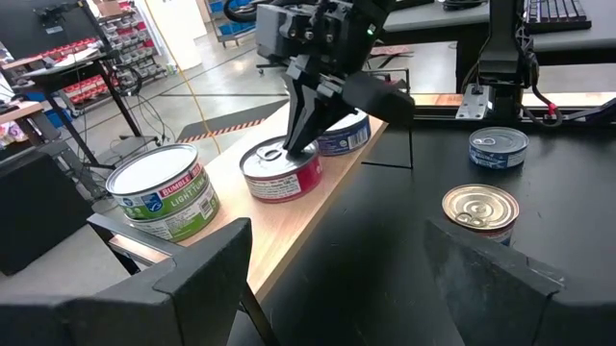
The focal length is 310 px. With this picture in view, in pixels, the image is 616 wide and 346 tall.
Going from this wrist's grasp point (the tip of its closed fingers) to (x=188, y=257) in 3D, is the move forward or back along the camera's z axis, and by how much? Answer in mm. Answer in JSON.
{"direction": "back", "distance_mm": 36}

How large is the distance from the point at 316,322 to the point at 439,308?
137mm

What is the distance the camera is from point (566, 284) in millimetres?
61

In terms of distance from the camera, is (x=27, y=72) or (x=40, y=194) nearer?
(x=40, y=194)

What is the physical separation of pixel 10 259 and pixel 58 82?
52.90 inches

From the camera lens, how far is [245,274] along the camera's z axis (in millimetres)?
99

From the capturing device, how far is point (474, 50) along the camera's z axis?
848 millimetres

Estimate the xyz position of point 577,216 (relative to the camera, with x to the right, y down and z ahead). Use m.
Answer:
(0.341, 0.052, 0.393)

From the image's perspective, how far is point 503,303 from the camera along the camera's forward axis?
0.068 metres

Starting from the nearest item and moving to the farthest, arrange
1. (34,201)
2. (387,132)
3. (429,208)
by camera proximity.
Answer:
(429,208), (387,132), (34,201)

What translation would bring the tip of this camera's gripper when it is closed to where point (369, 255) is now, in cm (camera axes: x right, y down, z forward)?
(6.8, 8.8, 31.0)

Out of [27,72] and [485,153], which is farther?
[27,72]

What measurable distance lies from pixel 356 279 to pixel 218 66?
5.268 m

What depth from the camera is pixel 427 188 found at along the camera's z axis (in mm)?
504

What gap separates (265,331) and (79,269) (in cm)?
209.0

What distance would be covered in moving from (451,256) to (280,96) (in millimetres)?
3426

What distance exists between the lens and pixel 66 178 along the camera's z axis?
2073 mm

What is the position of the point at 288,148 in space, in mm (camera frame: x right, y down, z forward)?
(-24, -29, 330)

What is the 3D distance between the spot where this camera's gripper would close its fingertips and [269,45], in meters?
0.193

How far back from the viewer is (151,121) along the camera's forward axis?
11.678 feet

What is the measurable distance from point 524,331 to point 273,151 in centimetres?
29.4

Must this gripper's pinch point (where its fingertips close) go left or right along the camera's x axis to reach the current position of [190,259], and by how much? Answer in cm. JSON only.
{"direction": "left", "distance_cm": 3.8}

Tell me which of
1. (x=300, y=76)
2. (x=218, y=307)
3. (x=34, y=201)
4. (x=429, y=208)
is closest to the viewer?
(x=218, y=307)

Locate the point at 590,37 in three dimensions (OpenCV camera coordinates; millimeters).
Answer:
(641, -316, 708)

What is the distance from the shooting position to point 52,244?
6.642 feet

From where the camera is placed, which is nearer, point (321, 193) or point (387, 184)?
point (321, 193)

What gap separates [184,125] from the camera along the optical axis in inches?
130.83
